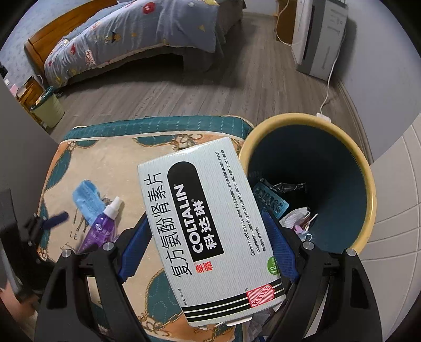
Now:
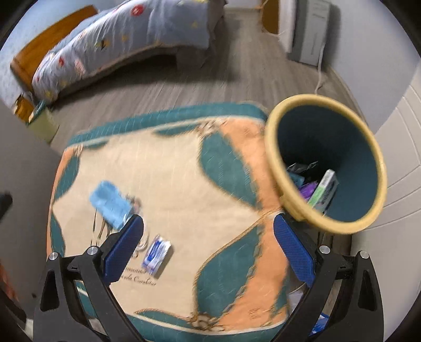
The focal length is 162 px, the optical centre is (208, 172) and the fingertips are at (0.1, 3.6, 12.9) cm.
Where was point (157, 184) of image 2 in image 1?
[131, 190]
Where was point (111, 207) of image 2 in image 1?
[89, 206]
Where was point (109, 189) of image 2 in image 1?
[89, 189]
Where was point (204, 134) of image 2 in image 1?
[179, 147]
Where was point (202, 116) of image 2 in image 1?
[181, 128]
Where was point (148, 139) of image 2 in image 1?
[130, 144]
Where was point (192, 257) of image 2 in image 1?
[149, 264]
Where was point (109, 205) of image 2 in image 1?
[87, 203]
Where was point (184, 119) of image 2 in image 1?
[164, 129]
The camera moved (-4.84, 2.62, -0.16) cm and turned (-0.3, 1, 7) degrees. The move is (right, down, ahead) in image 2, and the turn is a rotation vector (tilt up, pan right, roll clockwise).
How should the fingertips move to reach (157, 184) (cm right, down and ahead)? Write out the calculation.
In image 1: (131, 190)
Lens distortion: too large to triangulate
Depth ≈ 24.6 cm
Right of the camera ≈ -8.0 cm
Down from the camera ≈ 1.9 cm
Offset = (right, down, depth) - fingertips = (-8.0, 1.9, 24.6) - (0.1, 3.6, 12.9) = (-8.1, -1.7, 11.7) cm
Between the fingers? no
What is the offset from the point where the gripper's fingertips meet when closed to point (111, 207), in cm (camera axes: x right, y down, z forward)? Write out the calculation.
In image 1: (89, 206)
Lens distortion: too large to triangulate
Depth ≈ 21.9 cm
Right of the camera ≈ -15.2 cm
Down from the camera ≈ 5.7 cm
Offset = (right, down, depth) - fingertips = (-15.2, 5.7, 21.9) - (0.1, 3.6, 12.9) = (-15.3, 2.1, 9.0) cm
Between the fingers? no
